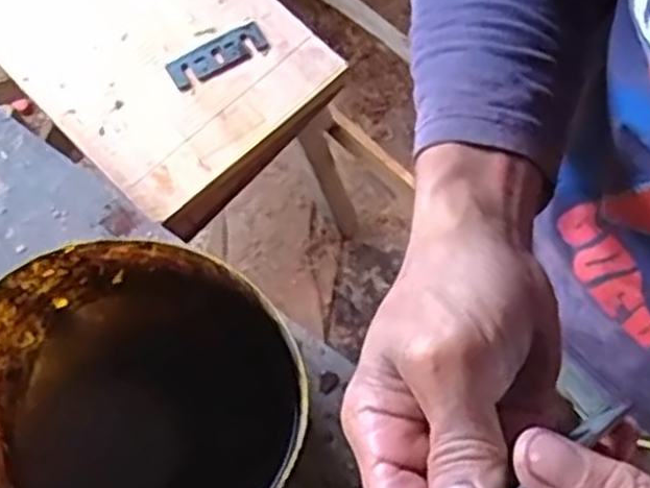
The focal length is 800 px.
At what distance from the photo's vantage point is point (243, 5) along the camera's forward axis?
641 mm

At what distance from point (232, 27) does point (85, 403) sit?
12.43 inches

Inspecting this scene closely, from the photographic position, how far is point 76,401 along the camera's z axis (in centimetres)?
47.9

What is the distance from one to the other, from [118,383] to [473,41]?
0.293 m

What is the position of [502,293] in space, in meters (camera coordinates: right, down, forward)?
(0.062, 0.017, 0.282)

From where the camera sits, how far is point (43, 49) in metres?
0.620

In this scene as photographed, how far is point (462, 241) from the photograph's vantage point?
301 millimetres

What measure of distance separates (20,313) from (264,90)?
0.899 feet

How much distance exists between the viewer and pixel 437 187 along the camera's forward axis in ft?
1.086

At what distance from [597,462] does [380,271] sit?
1.218 m

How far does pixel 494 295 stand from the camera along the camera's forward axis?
0.281 meters

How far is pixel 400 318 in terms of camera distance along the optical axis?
0.285 m

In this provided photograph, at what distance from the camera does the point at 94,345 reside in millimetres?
502

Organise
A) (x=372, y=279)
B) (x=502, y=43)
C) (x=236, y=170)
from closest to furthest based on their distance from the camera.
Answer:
(x=502, y=43), (x=236, y=170), (x=372, y=279)

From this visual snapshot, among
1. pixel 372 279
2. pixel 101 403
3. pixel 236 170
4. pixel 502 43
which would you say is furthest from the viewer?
pixel 372 279

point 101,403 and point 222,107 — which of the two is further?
point 222,107

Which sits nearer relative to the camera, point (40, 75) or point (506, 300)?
point (506, 300)

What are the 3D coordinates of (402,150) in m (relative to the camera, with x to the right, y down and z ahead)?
(0.145, -0.175, 1.505)

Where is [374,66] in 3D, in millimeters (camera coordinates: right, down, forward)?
(97, -352, 1578)

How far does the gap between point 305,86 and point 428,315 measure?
376 mm

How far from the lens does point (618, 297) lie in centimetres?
45.2

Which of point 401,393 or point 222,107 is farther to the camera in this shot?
point 222,107

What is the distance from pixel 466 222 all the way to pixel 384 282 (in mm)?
1149
